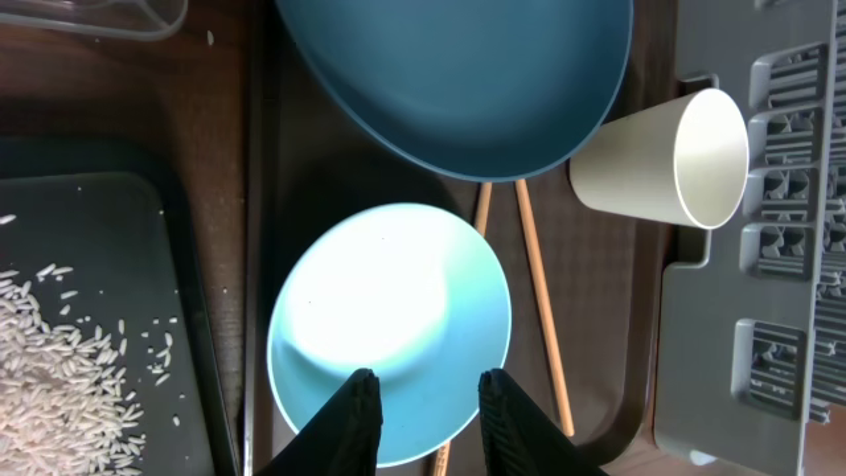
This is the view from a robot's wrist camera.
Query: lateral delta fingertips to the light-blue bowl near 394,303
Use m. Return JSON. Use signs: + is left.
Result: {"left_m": 0.017}
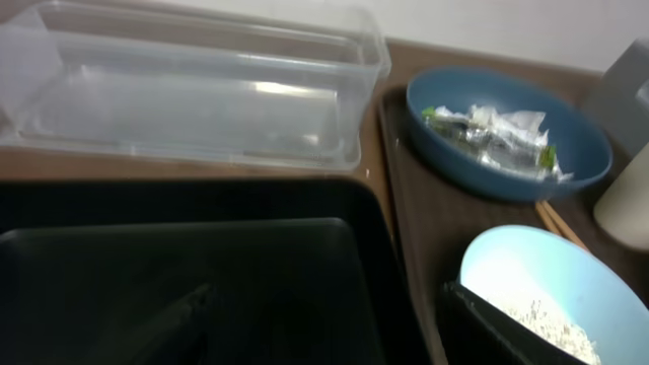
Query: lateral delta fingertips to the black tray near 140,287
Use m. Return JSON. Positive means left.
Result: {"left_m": 0.118}
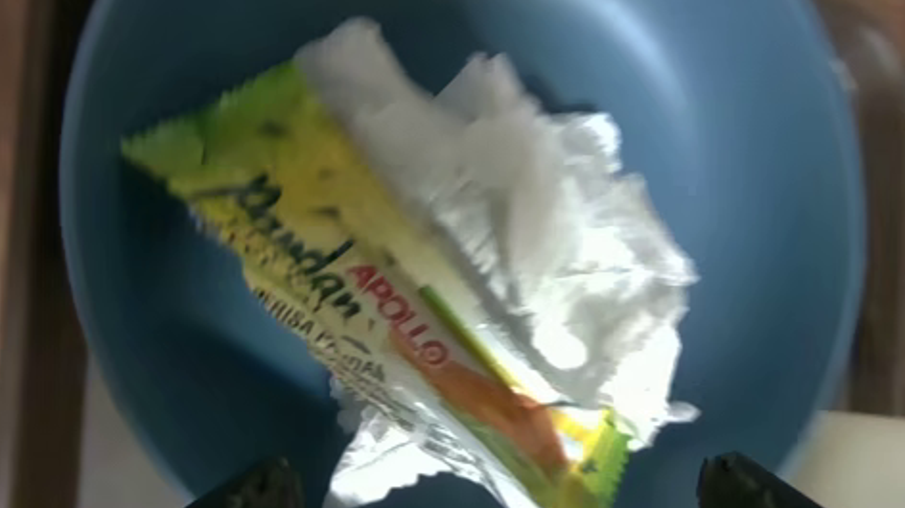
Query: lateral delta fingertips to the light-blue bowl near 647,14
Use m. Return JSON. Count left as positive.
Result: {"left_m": -0.045}
